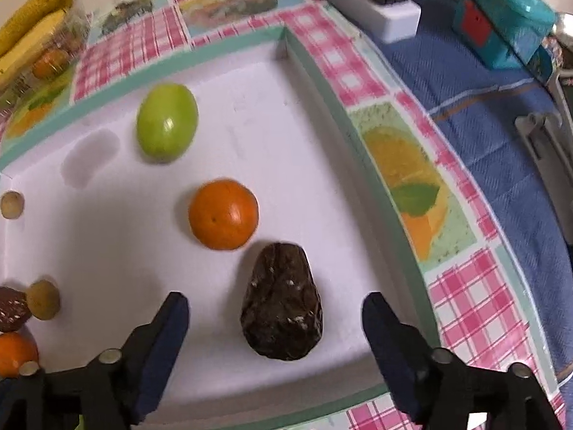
Q1. distance from camera to the white tray at (103, 226)? A rough figure will do.
A1. 17 cm.

Q2. Where along the depth axis is the green fruit at (167, 116), counting from the camera? A rough figure will do.
A2. 16 cm.

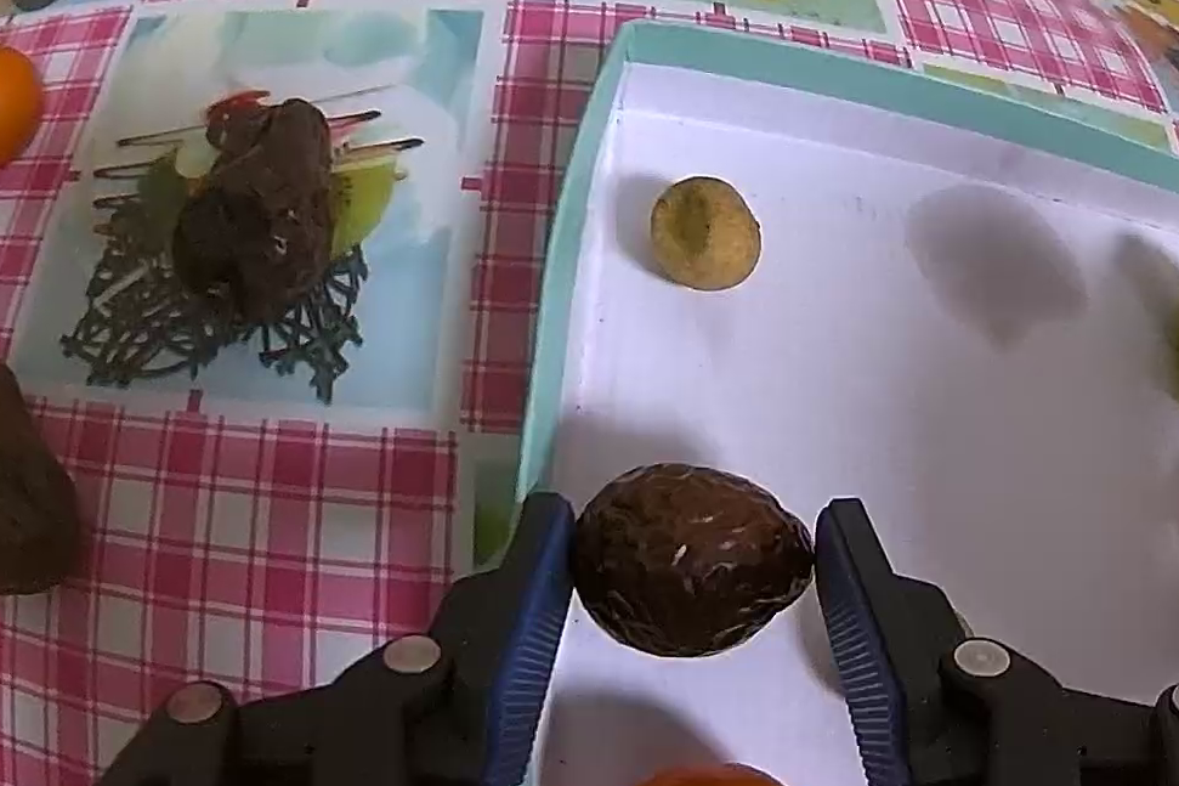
Q3. distance from camera to the white tray at (947, 337)? A rough figure will do.
A3. 18 cm.

Q4. Where along the depth axis is the dark avocado at (684, 557), counting from the camera? A rough figure will do.
A4. 10 cm.

